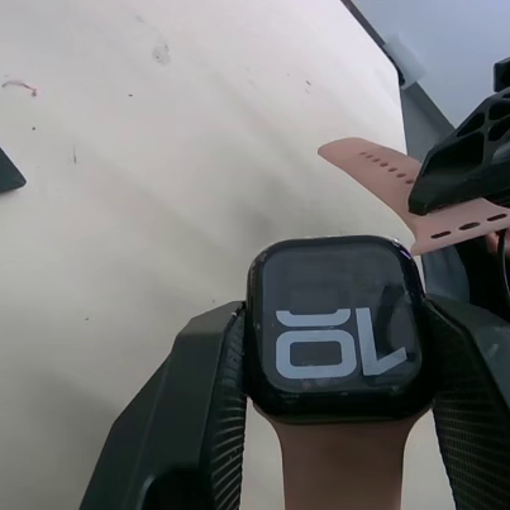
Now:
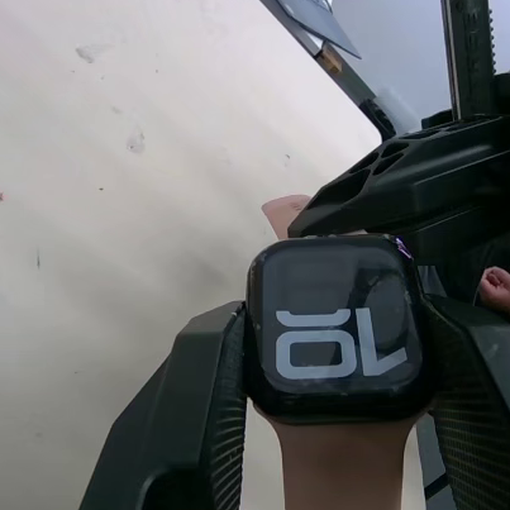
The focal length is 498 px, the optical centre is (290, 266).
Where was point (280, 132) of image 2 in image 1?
[300, 58]
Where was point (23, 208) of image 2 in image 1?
[57, 105]
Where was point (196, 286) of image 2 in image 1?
[226, 198]
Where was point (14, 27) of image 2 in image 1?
out of view
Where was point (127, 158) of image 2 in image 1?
[153, 68]
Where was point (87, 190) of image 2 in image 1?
[117, 95]
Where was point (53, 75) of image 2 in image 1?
out of view
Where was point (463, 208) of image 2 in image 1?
moved
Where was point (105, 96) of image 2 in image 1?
[129, 4]
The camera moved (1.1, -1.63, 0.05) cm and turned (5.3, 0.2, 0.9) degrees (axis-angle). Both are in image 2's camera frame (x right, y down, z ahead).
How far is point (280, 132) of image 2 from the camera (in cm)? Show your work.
Match in image 1: (300, 58)
Lens distortion: small
Without the rotation = (300, 58) rotated by (-5.3, -0.2, -0.9) degrees = (295, 110)
Disparity in y = 110 - 132 = -22 px
Pixels from centre = 110 - 266 = -156 px
Depth = (focal length * move down - pixels from centre * move ahead) / disparity = (498 * (-1.63) - (-156) * 0.05) / (-22) = (-811.74 - (-7.8)) / (-22) = -803.94 / (-22) = 36.5 cm
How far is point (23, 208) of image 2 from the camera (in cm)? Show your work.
Match in image 1: (57, 105)
Lens distortion: small
Without the rotation = (57, 105) rotated by (-5.3, -0.2, -0.9) degrees = (59, 158)
Disparity in y = 158 - 208 = -50 px
Pixels from centre = 158 - 266 = -108 px
Depth = (focal length * move down - pixels from centre * move ahead) / disparity = (498 * (-1.63) - (-108) * 0.05) / (-50) = (-811.74 - (-5.4)) / (-50) = -806.34 / (-50) = 16.1 cm
